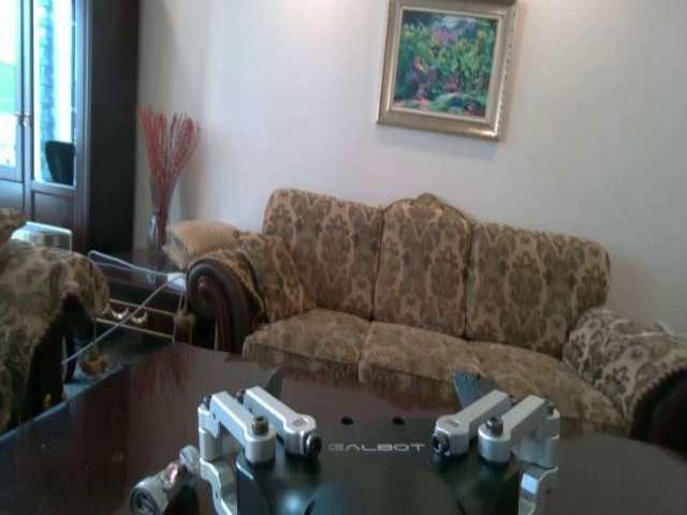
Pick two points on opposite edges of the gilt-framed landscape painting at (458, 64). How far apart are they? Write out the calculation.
Actual size ≈ 79.2 cm
Opposite edges: (385, 57), (507, 70)
Size in pixels = √((507 - 385)² + (70 - 57)²) = 123 px
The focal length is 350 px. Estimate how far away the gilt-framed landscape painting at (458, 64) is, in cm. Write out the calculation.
Depth = focal length · actual size / size in pixels = 350 · 79.2 / 123 = 225.4 cm
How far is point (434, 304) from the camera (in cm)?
207.6
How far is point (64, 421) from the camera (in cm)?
75.6
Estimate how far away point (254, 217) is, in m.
2.568
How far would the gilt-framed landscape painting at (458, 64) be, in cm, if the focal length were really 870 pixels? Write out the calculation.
Depth = focal length · actual size / size in pixels = 870 · 79.2 / 123 = 560.2 cm
